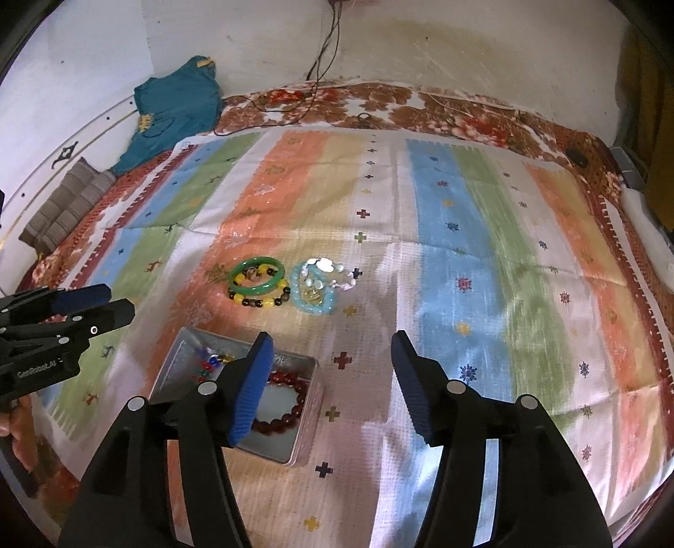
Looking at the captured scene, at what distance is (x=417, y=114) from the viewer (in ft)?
2.119

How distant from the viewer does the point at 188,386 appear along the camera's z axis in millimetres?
218

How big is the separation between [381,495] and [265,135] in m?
0.749

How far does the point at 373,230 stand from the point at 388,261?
2.35 inches

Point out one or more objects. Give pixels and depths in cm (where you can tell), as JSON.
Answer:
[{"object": "multicoloured bead bracelet", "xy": [210, 363]}, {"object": "silver metal tin", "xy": [177, 354], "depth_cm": 20.7}, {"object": "light blue bead bracelet", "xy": [314, 290]}, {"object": "floral bed sheet", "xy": [463, 113], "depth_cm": 62.8}, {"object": "red bead bracelet", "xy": [291, 396]}, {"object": "yellow-and-brown bead bracelet", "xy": [261, 300]}]

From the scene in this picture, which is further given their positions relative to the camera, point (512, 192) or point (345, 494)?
point (512, 192)

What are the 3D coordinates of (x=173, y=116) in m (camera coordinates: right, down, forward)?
(-0.581, -0.568, 0.655)

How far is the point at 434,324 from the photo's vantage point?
0.274m

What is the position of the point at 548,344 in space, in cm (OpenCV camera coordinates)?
(27.0, 8.8, 24.0)

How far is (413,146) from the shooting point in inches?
21.51

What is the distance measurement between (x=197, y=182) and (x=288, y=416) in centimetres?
51.3

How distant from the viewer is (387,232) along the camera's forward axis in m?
0.360

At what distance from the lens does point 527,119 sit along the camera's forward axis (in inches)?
23.94

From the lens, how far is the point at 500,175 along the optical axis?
1.556 feet

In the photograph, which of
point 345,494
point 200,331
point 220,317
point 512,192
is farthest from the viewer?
point 512,192

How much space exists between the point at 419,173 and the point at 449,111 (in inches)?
15.97

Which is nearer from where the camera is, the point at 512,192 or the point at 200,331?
the point at 200,331

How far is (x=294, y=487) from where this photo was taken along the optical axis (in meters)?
0.172
